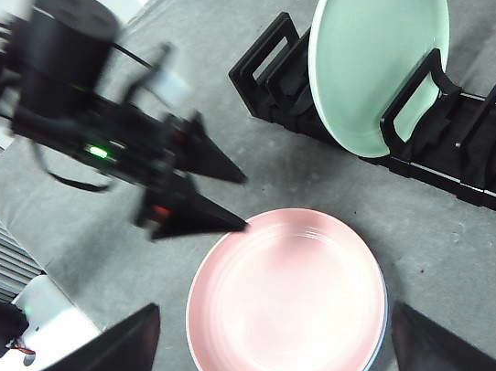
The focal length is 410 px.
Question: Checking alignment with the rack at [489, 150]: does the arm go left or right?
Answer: Right, that's it.

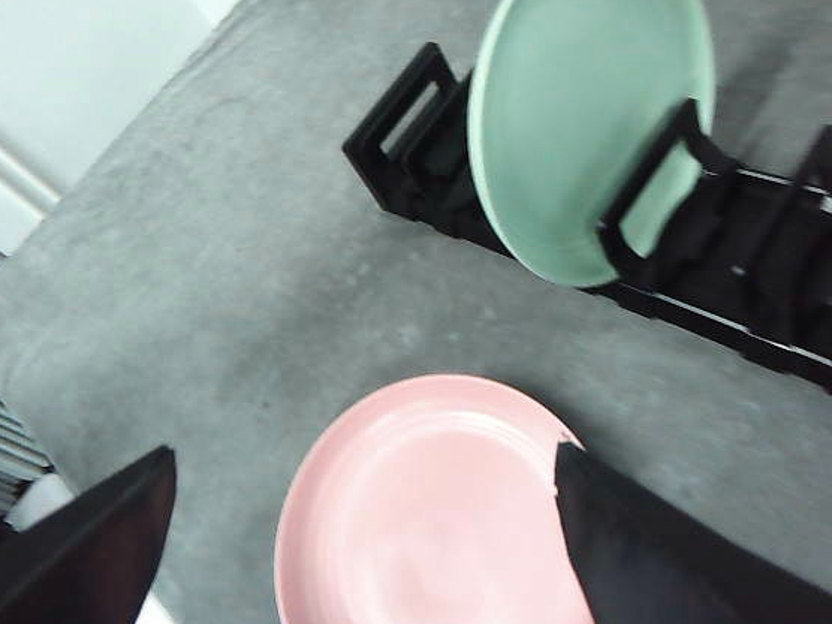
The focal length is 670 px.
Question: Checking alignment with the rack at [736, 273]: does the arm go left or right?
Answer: Right, that's it.

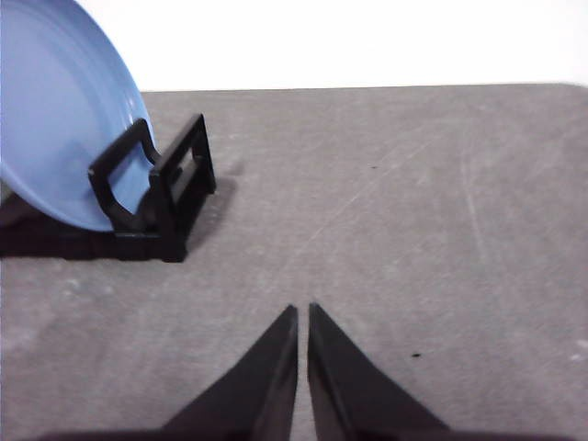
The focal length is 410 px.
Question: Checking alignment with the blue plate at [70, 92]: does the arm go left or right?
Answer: Left, that's it.

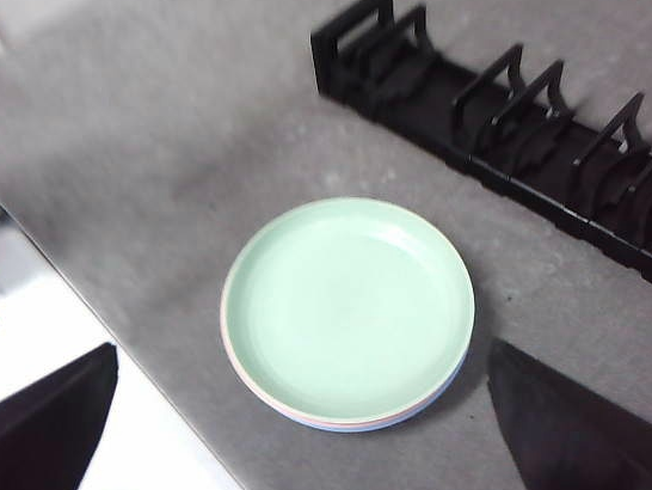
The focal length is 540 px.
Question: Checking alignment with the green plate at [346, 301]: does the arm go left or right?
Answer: Right, that's it.

